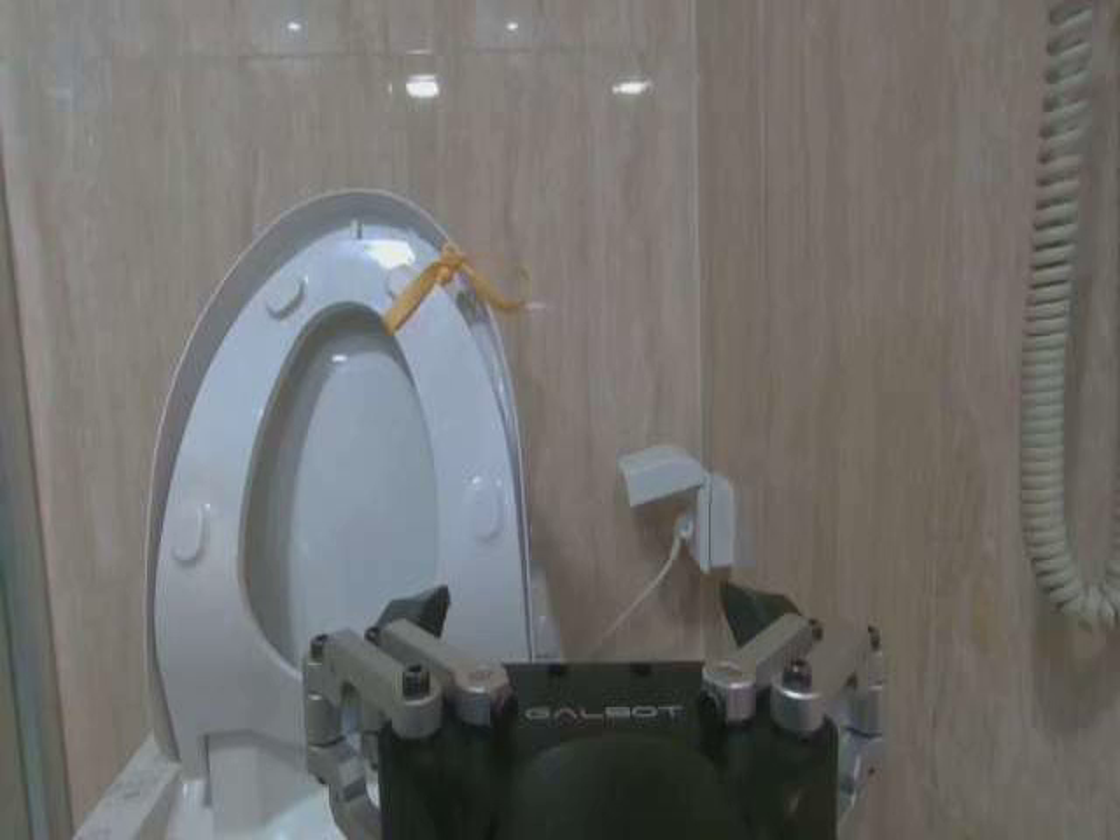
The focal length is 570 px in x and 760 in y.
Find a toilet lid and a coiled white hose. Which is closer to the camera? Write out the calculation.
Toilet lid: at (336, 473), depth ≈ 62.6 cm
Coiled white hose: at (1082, 599), depth ≈ 27.7 cm
Compare the depths: 27.7 < 62.6
Answer: coiled white hose
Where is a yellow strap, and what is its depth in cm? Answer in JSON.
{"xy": [452, 263], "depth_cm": 60.3}
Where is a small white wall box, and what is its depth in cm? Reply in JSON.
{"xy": [662, 471], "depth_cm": 82.1}
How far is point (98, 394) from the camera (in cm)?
89.3
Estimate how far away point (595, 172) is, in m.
0.901
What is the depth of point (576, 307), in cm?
92.3
